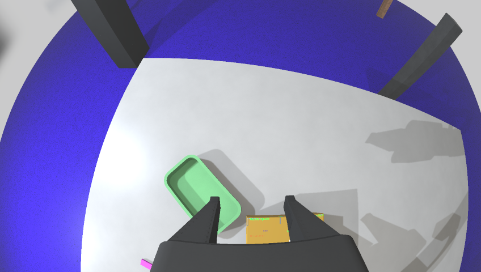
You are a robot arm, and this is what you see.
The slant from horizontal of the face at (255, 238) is 0 degrees.
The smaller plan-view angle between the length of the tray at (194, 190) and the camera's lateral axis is 47 degrees.
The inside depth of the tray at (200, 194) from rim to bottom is 0.012 m.
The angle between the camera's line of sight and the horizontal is 69 degrees.
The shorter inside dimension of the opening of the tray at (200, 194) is 0.054 m.
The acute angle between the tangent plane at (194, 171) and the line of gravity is 90 degrees.
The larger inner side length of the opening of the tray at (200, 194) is 0.100 m.
